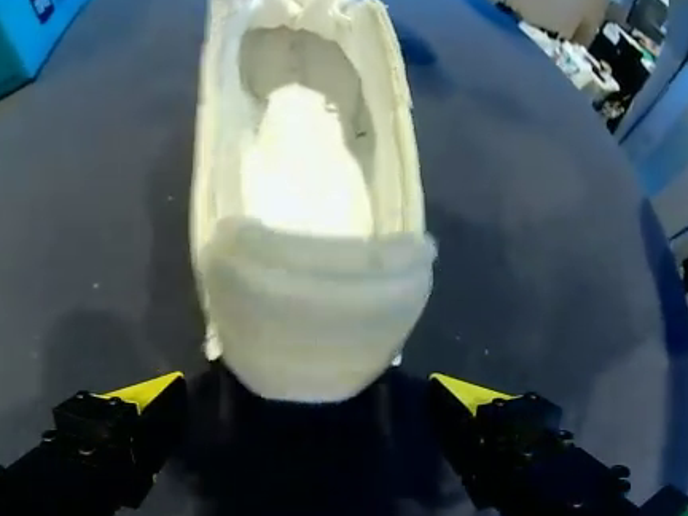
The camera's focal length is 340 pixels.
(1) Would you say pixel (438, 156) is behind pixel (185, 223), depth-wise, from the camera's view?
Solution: Yes
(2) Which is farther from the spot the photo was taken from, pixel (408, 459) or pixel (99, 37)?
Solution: Pixel (99, 37)
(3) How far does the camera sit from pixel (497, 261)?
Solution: 19.1cm
